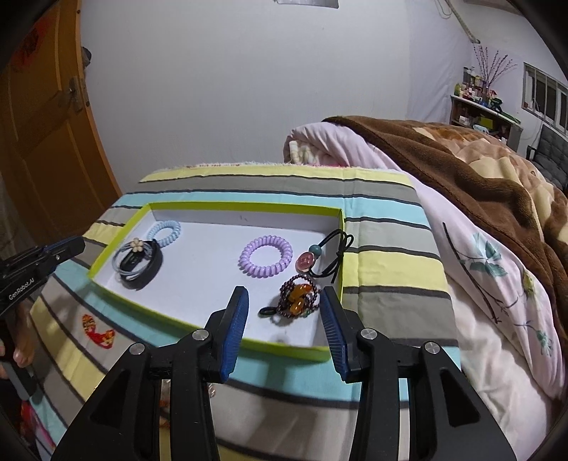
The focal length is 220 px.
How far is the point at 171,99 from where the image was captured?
92.7cm

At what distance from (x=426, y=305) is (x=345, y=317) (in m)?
0.130

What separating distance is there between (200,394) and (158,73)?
1372 mm

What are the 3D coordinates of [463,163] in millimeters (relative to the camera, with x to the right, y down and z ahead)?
(464, -192, 393)

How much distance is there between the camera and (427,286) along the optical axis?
0.176 metres

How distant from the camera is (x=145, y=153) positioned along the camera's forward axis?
3.533 ft

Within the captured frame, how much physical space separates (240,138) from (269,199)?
108.4 cm

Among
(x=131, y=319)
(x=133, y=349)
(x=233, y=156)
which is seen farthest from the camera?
(x=233, y=156)

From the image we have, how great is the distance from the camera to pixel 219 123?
1116 mm

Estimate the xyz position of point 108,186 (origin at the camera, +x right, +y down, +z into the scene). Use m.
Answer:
(-0.850, -0.253, 0.795)

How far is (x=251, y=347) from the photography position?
14.9cm

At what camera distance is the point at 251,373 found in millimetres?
143

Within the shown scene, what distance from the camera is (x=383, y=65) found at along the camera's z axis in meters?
1.057

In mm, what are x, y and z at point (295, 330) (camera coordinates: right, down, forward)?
(10, 75, 167)

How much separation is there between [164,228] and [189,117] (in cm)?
107.5

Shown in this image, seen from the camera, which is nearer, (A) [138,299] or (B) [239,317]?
(B) [239,317]

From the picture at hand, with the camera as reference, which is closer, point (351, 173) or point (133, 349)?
point (133, 349)

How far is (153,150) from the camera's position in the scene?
1.085 meters

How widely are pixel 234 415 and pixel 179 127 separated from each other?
4.395ft

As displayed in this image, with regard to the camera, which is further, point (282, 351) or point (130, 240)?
point (130, 240)

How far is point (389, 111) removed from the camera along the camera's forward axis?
132.4 centimetres

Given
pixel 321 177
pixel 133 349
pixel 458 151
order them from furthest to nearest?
pixel 458 151, pixel 321 177, pixel 133 349

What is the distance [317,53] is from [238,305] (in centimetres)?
144.5
